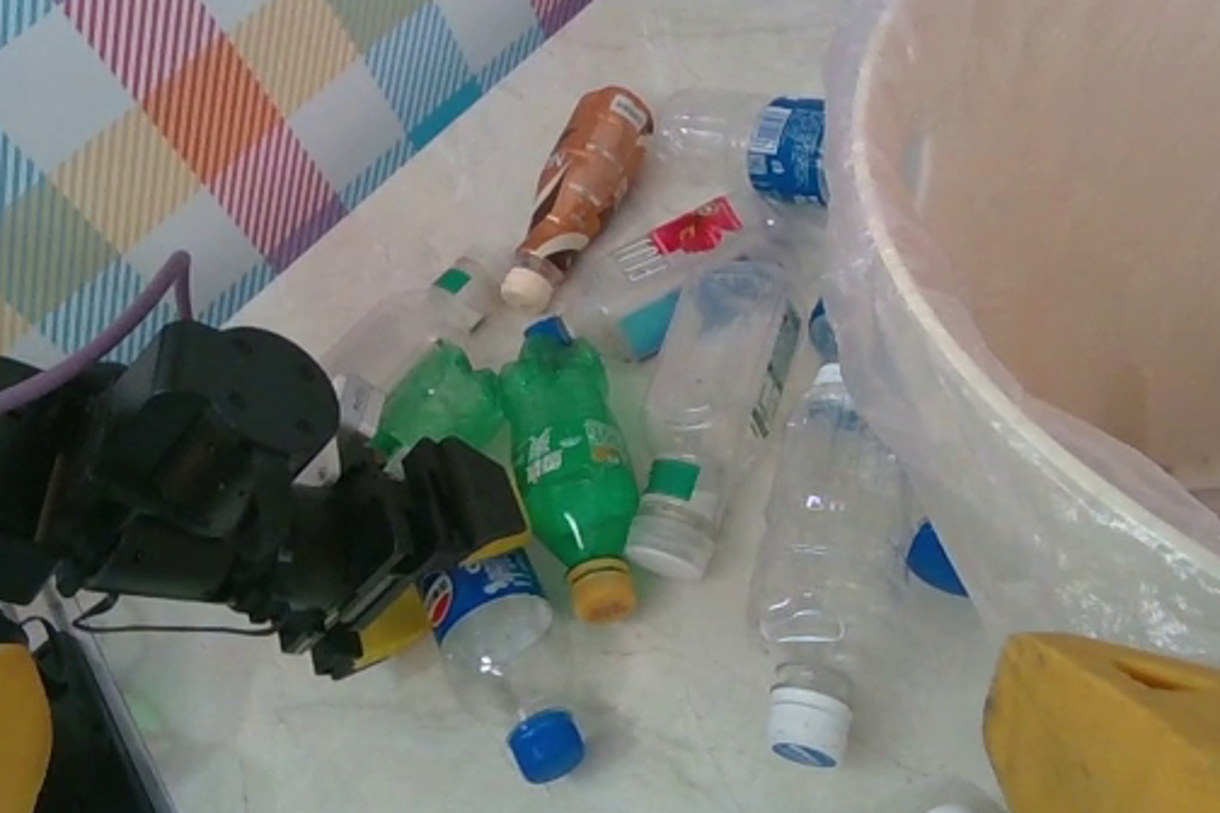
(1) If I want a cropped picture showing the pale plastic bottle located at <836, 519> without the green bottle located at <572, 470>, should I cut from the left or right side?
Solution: Left.
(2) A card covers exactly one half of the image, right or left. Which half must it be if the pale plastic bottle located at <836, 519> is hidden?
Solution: Right.
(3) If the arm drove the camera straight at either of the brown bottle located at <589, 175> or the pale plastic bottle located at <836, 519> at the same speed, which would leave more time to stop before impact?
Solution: The brown bottle.
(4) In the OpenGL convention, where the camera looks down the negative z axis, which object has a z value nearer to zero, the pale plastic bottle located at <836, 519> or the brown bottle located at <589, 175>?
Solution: The pale plastic bottle.
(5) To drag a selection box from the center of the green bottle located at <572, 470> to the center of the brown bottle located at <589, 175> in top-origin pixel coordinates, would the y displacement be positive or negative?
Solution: Negative.
